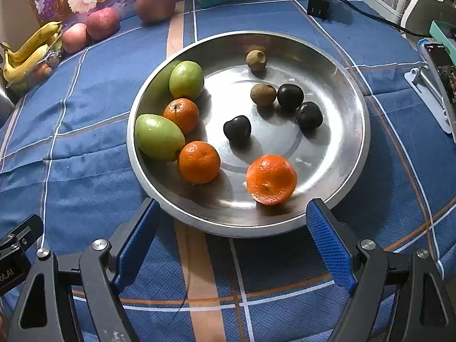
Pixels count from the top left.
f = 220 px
[request] Which item is narrower across in real life, the large orange at pixel 270,177 or the round steel plate at pixel 329,158?
[reply] the large orange
[request] Could you work out how the large orange at pixel 270,177 must move to reach the round steel plate at pixel 329,158, in terms of the camera's left/right, up/down and forward/back?
[reply] right 2.5 inches / up 0.4 inches / forward 1.3 inches
